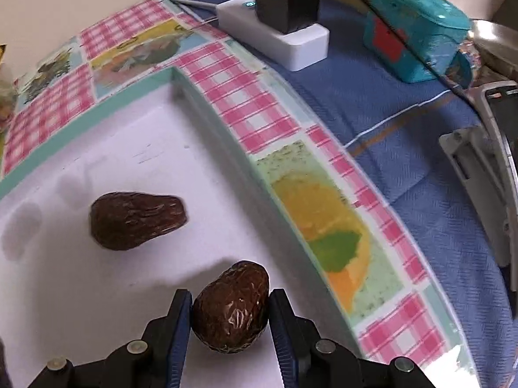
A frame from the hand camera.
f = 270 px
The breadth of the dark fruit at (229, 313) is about 40 millimetres.
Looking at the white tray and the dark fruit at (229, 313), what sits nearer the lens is the dark fruit.
